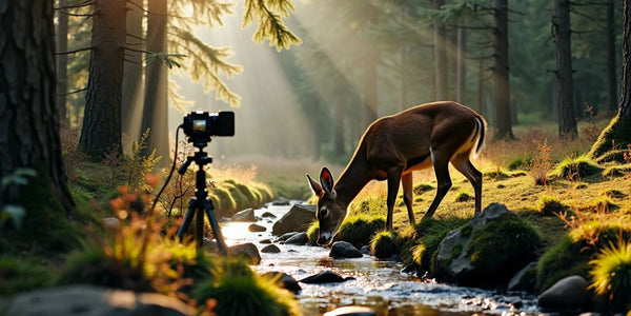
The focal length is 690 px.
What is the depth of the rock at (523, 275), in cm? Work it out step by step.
Edge pixels: (508, 282), (535, 282)
Real size ≈ 28.2 cm
Size in the image = 535 - 508 = 27 px
Depth = focal length × real size / size in the image = 690 × 28.2 / 27 = 720.7 cm
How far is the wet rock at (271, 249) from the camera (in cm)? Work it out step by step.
Edge pixels: (260, 249), (280, 249)
Real size ≈ 30.8 cm
Size in the image = 280 - 260 = 20 px
Depth = focal length × real size / size in the image = 690 × 30.8 / 20 = 1062.6 cm
